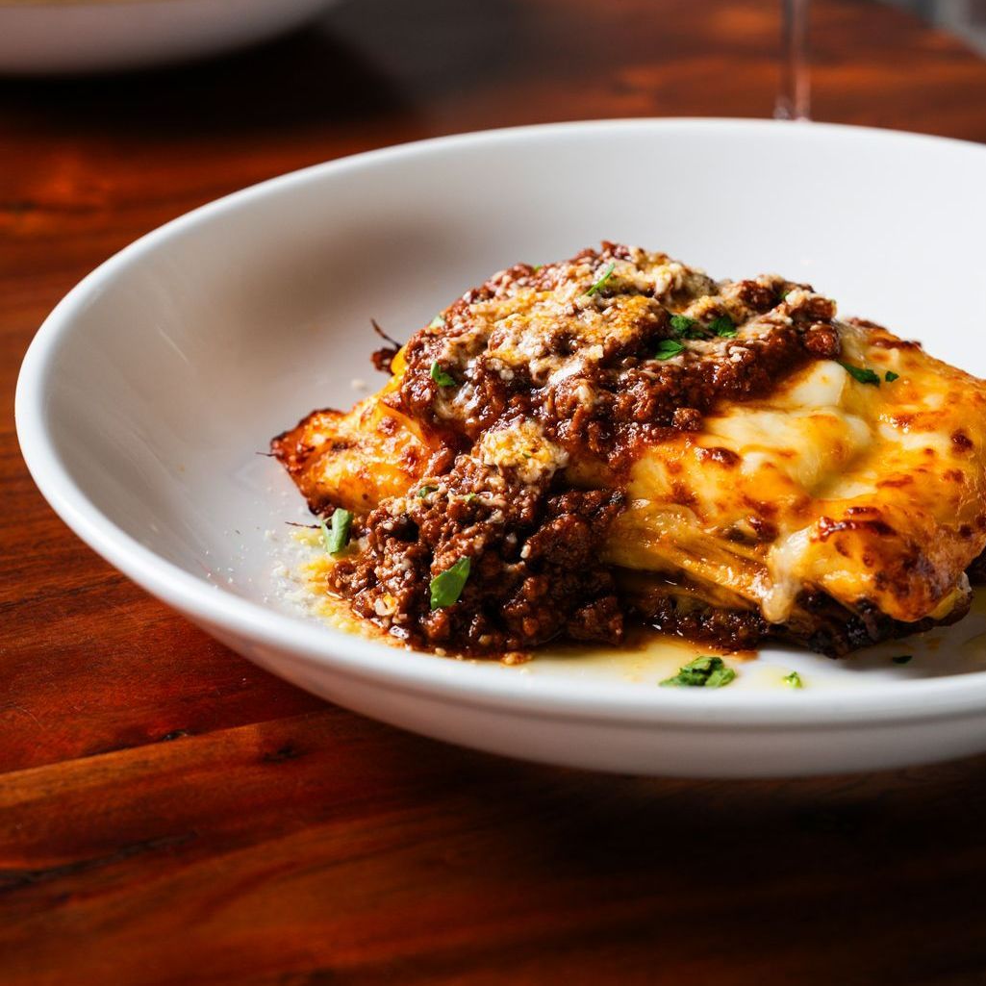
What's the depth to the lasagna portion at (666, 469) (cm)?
43.5 centimeters
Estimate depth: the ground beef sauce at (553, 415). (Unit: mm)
448 millimeters
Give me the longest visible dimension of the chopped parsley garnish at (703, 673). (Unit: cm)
1.3 centimeters
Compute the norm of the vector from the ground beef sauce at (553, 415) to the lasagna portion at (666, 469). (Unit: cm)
2.6 centimeters
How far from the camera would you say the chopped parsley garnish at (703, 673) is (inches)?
16.7 inches
